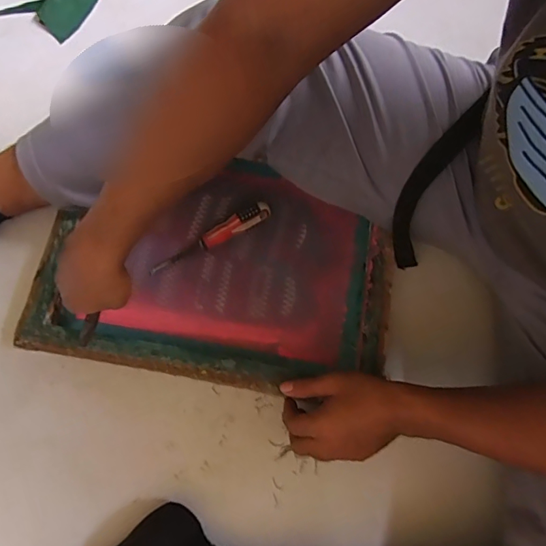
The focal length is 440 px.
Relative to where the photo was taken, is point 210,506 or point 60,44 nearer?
point 210,506

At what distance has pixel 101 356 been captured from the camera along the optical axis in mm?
547

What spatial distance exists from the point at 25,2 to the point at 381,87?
66.2 centimetres

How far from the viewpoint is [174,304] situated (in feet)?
1.94

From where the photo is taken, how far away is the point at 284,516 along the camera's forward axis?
511mm

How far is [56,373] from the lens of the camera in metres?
0.56

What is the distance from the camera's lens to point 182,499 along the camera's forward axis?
514 millimetres

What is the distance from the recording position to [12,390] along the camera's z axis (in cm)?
55.5

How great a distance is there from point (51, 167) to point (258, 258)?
283 mm

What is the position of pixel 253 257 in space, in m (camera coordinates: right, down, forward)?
(-0.027, -0.022, 0.620)

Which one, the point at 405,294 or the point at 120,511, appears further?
the point at 405,294

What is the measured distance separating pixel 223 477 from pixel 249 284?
24.0cm

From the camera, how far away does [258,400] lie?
0.56 metres

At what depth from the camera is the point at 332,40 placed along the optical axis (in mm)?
327

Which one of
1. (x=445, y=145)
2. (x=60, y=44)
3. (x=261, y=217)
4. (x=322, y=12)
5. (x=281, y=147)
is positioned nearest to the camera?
(x=322, y=12)

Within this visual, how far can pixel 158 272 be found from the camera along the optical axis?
603 mm

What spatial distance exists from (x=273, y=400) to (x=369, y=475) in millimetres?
143

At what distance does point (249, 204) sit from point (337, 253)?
0.14 metres

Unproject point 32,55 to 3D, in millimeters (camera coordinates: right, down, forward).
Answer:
(-388, -351, 703)

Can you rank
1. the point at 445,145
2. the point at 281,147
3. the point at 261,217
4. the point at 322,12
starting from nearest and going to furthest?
the point at 322,12 < the point at 445,145 < the point at 281,147 < the point at 261,217

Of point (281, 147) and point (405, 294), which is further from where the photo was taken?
point (405, 294)

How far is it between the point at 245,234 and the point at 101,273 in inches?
10.05

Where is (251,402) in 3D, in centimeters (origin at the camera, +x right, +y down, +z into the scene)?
(-2.7, 16.3, 55.8)
